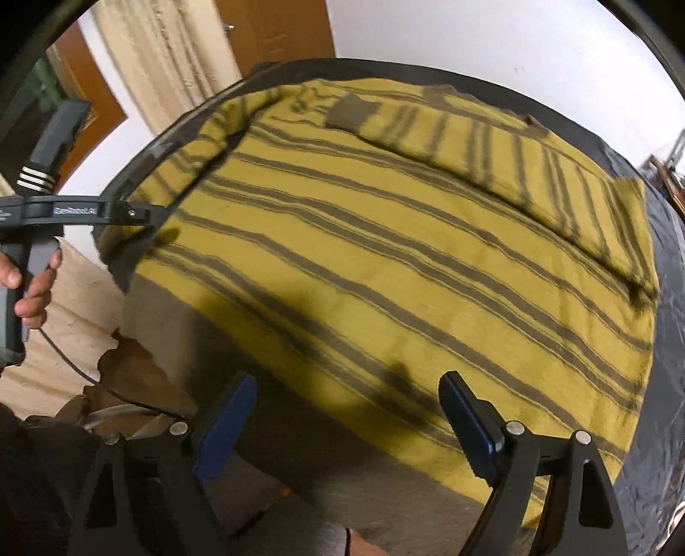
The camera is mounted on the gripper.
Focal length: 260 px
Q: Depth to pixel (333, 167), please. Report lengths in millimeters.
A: The camera is 228 millimeters from pixel (333, 167).
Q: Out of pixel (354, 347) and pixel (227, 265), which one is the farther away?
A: Pixel (227, 265) is further.
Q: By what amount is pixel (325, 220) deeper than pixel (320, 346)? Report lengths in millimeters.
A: 40 millimeters more distance.
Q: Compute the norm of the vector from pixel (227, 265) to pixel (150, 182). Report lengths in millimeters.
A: Close to 240 millimeters.
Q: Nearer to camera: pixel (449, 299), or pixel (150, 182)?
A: Pixel (449, 299), it seems.
